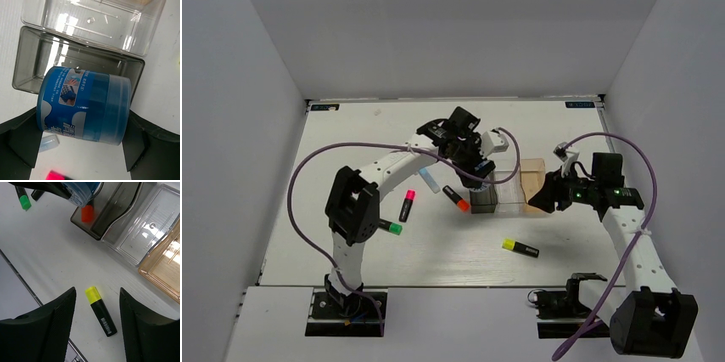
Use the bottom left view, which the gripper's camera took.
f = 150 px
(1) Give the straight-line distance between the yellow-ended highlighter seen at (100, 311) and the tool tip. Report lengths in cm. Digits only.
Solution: 16.3
